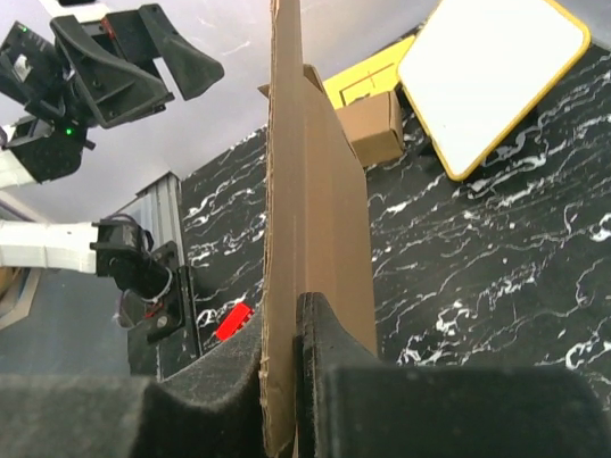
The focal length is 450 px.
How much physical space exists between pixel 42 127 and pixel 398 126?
46.8 cm

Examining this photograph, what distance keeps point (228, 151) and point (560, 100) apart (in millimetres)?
598

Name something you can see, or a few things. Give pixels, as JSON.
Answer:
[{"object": "cardboard", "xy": [297, 201]}]

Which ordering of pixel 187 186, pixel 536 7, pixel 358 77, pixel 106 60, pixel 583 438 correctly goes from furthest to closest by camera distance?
pixel 187 186
pixel 358 77
pixel 536 7
pixel 106 60
pixel 583 438

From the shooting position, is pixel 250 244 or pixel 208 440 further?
pixel 250 244

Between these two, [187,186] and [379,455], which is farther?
[187,186]

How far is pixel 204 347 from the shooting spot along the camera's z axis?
0.642 meters

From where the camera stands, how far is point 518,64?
1.711ft

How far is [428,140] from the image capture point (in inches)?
24.41

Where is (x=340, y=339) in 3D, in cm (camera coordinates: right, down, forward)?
(0.8, 2.4, 9.7)

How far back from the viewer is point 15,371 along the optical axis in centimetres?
84.1

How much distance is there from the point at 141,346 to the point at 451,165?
539 millimetres

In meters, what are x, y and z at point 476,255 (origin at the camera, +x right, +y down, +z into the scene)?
(0.201, 0.031, 0.519)

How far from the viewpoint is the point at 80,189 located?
0.946 m

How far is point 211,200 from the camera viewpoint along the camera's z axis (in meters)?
0.852

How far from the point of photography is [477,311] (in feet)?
1.570

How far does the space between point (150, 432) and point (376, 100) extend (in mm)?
702

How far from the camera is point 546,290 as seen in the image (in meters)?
0.456
